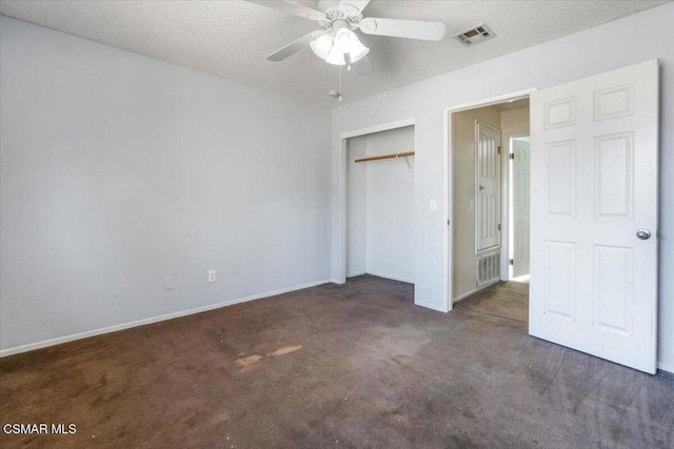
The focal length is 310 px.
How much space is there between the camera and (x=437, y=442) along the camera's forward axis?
154cm

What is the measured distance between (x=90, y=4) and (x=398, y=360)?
3.41m

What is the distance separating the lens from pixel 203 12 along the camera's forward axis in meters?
2.26

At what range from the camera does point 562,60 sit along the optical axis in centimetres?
258

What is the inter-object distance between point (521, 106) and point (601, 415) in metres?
3.86

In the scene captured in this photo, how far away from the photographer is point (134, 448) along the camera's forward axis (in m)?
1.51

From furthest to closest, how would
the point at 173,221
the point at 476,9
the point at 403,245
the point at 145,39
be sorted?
the point at 403,245 > the point at 173,221 > the point at 145,39 > the point at 476,9

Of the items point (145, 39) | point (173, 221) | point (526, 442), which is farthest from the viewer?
point (173, 221)

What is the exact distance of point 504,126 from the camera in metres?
4.56

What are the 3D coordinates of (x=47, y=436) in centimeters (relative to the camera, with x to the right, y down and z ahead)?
(-147, 108, 159)

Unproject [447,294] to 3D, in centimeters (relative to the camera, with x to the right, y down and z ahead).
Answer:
(119, 76, 338)

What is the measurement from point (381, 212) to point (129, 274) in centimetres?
352

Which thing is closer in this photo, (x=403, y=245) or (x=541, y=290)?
(x=541, y=290)

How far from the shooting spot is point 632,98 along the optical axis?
2.16 meters

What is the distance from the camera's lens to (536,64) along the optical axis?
8.91ft

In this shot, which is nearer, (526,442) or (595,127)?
(526,442)

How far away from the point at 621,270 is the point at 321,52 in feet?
8.68

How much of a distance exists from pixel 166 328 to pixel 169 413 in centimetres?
136

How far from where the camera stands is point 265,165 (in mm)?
3900

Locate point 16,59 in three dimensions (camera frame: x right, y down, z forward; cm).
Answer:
(-247, -128, 241)

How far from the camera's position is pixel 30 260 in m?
2.48

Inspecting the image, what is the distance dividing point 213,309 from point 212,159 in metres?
1.66
